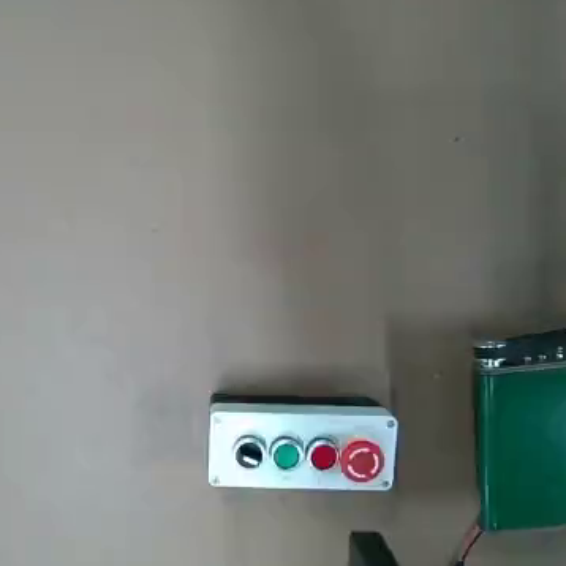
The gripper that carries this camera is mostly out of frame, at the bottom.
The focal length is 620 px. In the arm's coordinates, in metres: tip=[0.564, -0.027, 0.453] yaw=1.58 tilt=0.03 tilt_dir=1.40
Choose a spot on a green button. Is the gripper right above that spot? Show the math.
Green button: pixel (288, 452)
Going straight down, the gripper lands at: (191, 333)
Offset right in the image ≈ 0.086 m
Offset up in the image ≈ -0.101 m
Image right, in the arm's axes = (cos(yaw), sin(yaw)) = (cos(1.58), sin(1.58)) = (-0.009, 1.000)
Image up, in the arm's axes = (-sin(yaw), cos(yaw)) = (-1.000, -0.009)
Move = offset right × image right + offset up × image up = 0.086 × (-0.009, 1.000) + (-0.101) × (-1.000, -0.009) = (0.100, 0.087) m
Goal = tip + move = (0.564, -0.027) + (0.100, 0.087) = (0.664, 0.060) m
Distance to move = √(0.100² + 0.087²) = 0.133 m
Lined up (within 0.02 m)? 0.133 ≥ 0.02, so no
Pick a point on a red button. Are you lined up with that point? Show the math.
Red button: pixel (362, 456)
Going straight down, the gripper lands at: (191, 333)
Offset right in the image ≈ 0.150 m
Offset up in the image ≈ -0.101 m
Image right, in the arm's axes = (cos(yaw), sin(yaw)) = (cos(1.58), sin(1.58)) = (-0.009, 1.000)
Image up, in the arm's axes = (-sin(yaw), cos(yaw)) = (-1.000, -0.009)
Move = offset right × image right + offset up × image up = 0.150 × (-0.009, 1.000) + (-0.101) × (-1.000, -0.009) = (0.100, 0.151) m
Goal = tip + move = (0.564, -0.027) + (0.100, 0.151) = (0.664, 0.124) m
Distance to move = √(0.100² + 0.151²) = 0.181 m
Lined up (within 0.02 m)? 0.181 ≥ 0.02, so no
